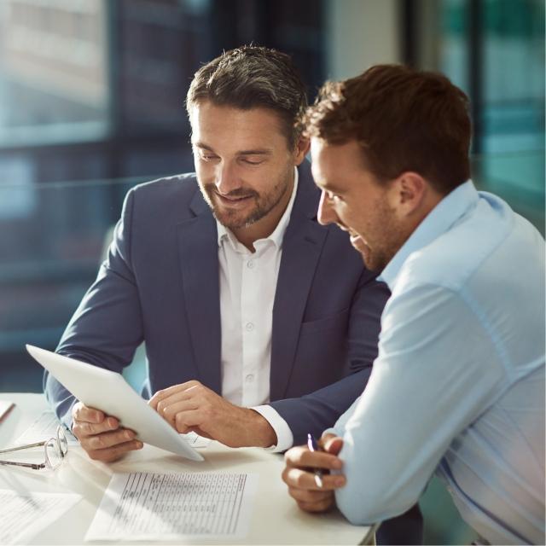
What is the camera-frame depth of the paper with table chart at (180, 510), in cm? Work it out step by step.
Edge pixels: (98, 507), (250, 509)
Physical span parallel to the image plane ≈ 16.8 cm
Apparent span = √((250 − 98)² + (509 − 507)²) = 152 px
Focal length ≈ 1530 px
Depth = focal length × physical span / apparent span = 1530 × 16.8 / 152 = 169.1 cm
